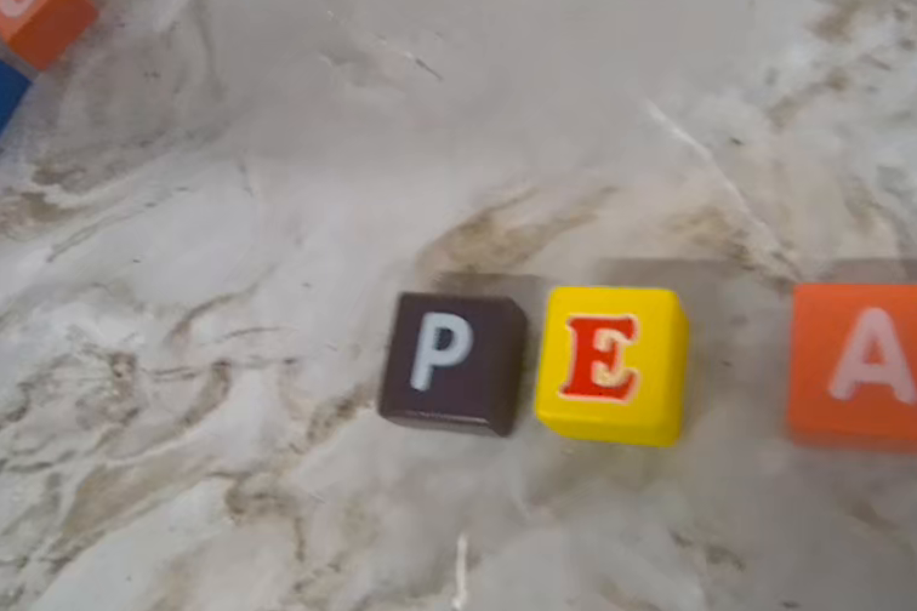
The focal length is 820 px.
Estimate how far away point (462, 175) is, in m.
0.223
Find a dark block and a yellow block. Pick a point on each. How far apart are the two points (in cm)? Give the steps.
Dark block: at (459, 337), depth ~ 19.2 cm
Yellow block: at (613, 367), depth ~ 17.3 cm
Gap in the image plane ~ 3.5 cm
Depth gap = 19.2 - 17.3 = 1.9 cm
Straight-line distance = sqrt(gap in the image plane**2 + depth gap**2) = sqrt(3.5**2 + 1.9**2) = 4.0 cm
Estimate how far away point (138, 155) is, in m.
0.264
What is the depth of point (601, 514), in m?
0.185
